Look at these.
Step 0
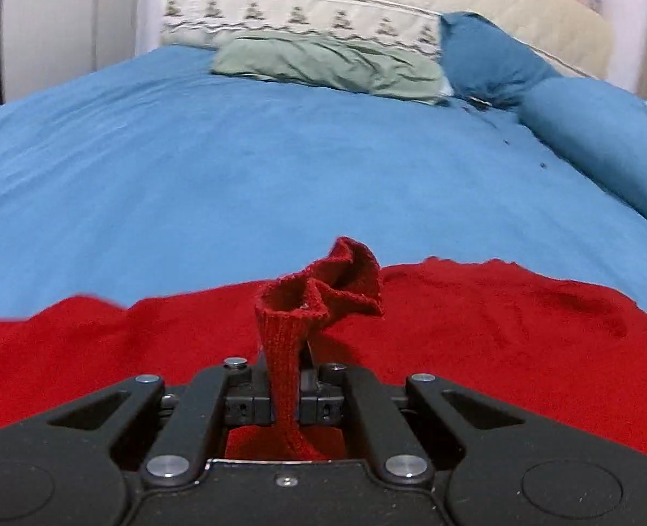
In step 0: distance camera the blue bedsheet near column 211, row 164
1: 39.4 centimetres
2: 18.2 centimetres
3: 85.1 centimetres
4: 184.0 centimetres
1

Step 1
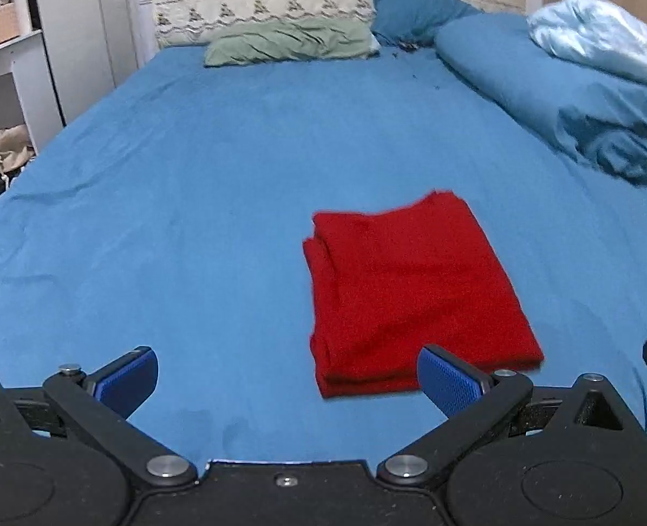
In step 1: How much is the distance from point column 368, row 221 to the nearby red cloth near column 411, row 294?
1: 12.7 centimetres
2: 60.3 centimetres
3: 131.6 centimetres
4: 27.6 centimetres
1

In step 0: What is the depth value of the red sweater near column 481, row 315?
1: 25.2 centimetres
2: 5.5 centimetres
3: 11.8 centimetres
1

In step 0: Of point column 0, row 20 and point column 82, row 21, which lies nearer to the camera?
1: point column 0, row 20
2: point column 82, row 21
1

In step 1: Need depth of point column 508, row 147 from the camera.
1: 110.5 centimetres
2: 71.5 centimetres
2

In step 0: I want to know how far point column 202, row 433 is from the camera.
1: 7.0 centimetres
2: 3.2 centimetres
1

